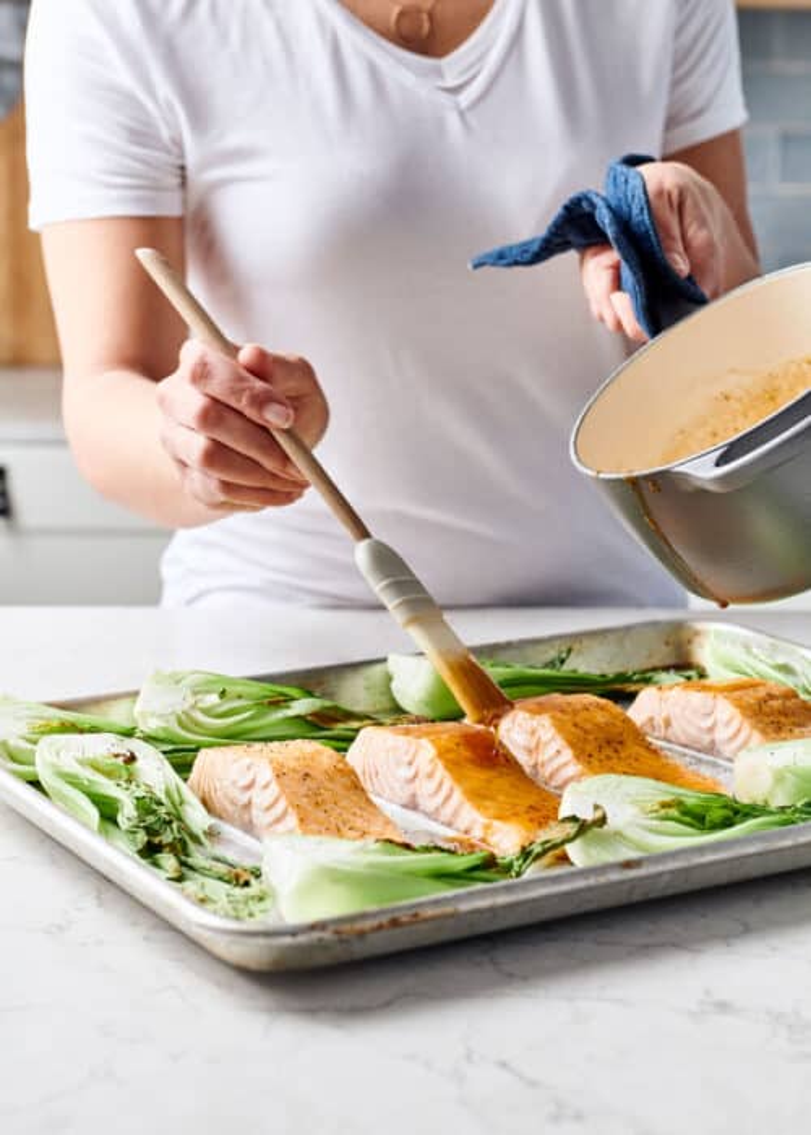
Could a parallel gripper set to 0.03m close around the glazed salmon fillet seen at (584, 743)? Return a boolean.
=> false
What is the longest dimension of the wooden brush handle seen at (229, 349)? [meters] No need to be exact.
=> 0.2m
What's the distance to the glazed salmon fillet seen at (584, 743) from the camera position? [meters] No need to be exact.
=> 1.3m
Between the wooden brush handle seen at (229, 349) and the salmon flesh seen at (287, 792), what's closest to the camera?
=> the salmon flesh
